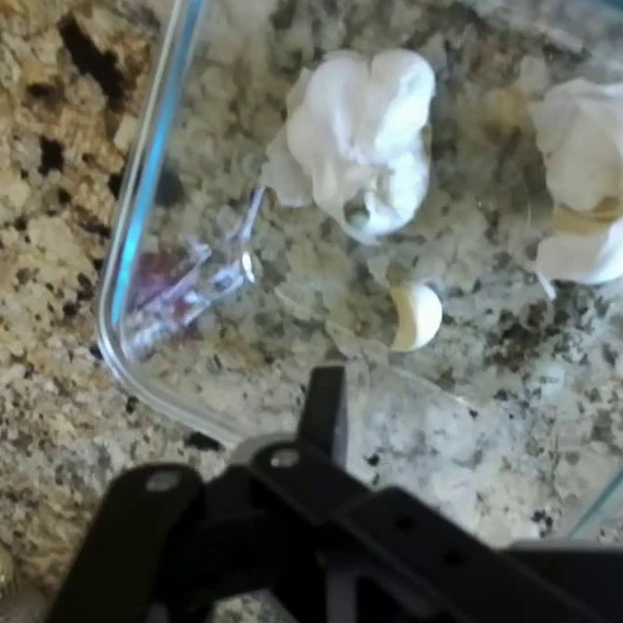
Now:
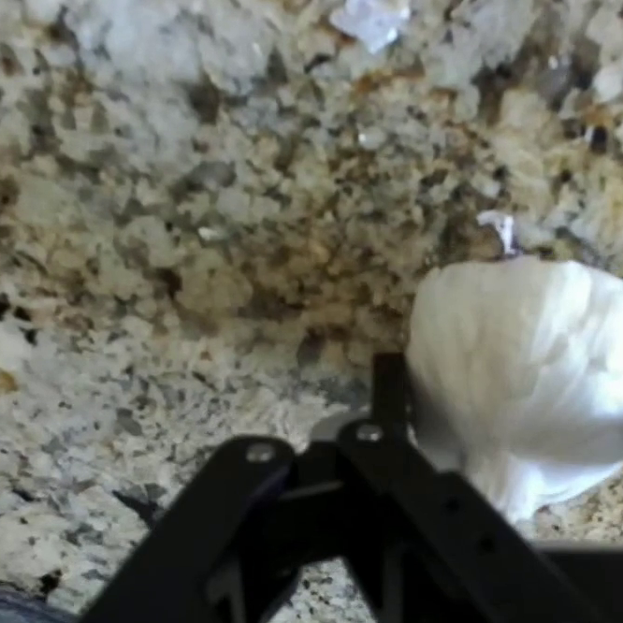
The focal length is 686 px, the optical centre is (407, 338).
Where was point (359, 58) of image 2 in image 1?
out of view
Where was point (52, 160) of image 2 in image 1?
[610, 448]
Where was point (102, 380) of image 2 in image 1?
hidden
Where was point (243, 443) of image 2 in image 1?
on the gripper
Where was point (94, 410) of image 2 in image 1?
hidden
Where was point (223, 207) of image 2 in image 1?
out of view
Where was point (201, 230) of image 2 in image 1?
out of view
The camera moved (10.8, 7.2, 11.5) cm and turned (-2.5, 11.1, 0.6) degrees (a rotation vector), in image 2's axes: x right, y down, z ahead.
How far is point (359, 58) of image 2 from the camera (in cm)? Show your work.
Same point in image 1: out of view, so can't triangulate
Estimated depth ≈ 14.7 cm
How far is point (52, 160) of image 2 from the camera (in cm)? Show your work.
Same point in image 1: (610, 448)
Lens distortion: small
Corrected for the turn = (610, 448) rotated by (2.5, -11.1, -0.6) degrees = (472, 413)
Shift in x = 472 − 52 = 420 px
Pixels from centre = 472 − 407 = 65 px
Depth = (focal length × move right − pixels from centre × move ahead) ÷ shift = (686 × 10.8 − 65 × 11.5) ÷ 420 = (7408.8 − 747.5) ÷ 420 = 6661.3 ÷ 420 = 15.9 cm
